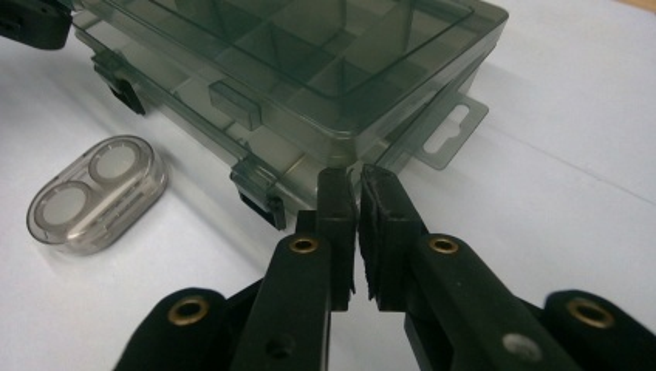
depth of the point at (x=45, y=87): 22.1 cm.
the point at (x=109, y=96) range from camera: 21.3 cm.
distance from camera to the point at (x=314, y=139): 13.0 cm.
